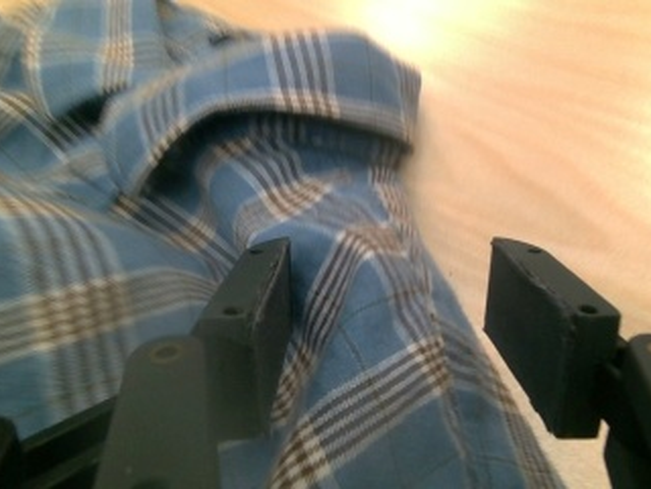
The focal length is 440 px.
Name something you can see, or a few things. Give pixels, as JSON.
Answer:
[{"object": "shirt", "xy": [129, 233]}]

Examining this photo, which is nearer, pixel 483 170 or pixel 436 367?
pixel 436 367

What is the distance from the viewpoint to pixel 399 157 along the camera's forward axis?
174 mm

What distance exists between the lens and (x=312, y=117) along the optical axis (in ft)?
0.480

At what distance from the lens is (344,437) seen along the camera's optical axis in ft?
0.271

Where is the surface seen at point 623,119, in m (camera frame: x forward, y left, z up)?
(0.169, -0.120, 0.050)

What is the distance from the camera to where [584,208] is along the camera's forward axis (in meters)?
0.153

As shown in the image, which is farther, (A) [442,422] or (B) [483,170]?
(B) [483,170]

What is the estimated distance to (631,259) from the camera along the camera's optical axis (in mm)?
141

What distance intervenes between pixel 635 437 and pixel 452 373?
0.110 ft

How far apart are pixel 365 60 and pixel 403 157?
42 mm

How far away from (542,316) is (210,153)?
0.117m

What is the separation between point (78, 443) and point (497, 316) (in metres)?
0.080

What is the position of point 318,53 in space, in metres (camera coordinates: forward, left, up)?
(0.139, 0.002, 0.060)

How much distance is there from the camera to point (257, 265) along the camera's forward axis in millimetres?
91

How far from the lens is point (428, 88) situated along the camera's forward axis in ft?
0.628

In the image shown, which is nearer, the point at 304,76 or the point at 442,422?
the point at 442,422

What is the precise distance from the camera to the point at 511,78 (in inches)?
7.43
